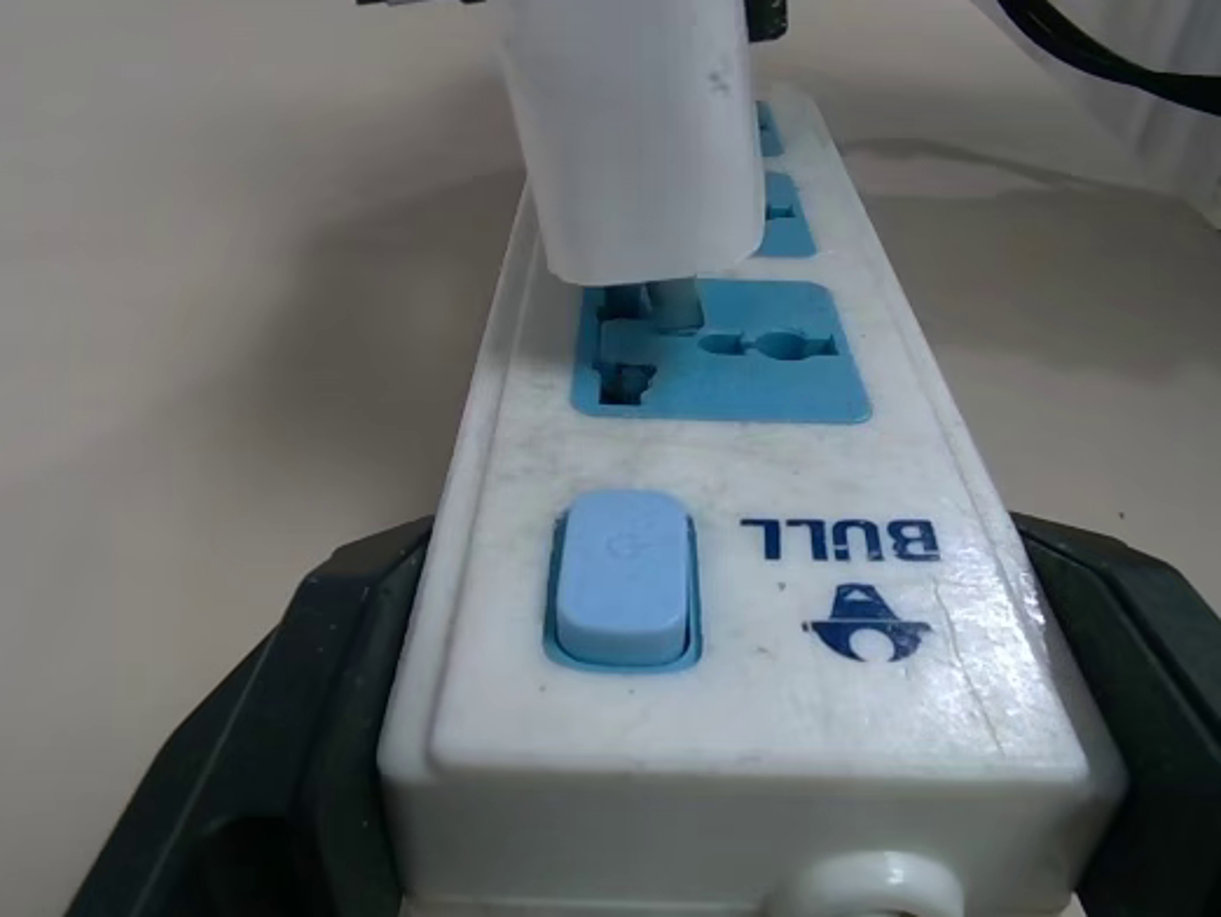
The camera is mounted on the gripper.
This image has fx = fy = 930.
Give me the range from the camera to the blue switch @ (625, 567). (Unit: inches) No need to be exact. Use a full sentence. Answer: The blue switch @ (625, 567) sits 3 in from the camera.
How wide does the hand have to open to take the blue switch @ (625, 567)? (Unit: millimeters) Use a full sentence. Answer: The width across the blue switch @ (625, 567) works out to 11 mm.
